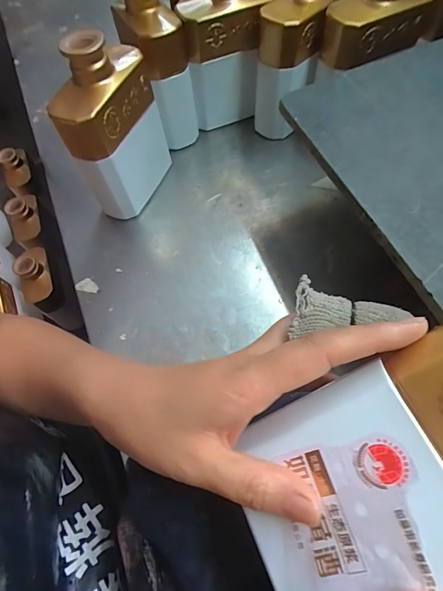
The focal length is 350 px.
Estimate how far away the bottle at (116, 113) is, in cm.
37.2
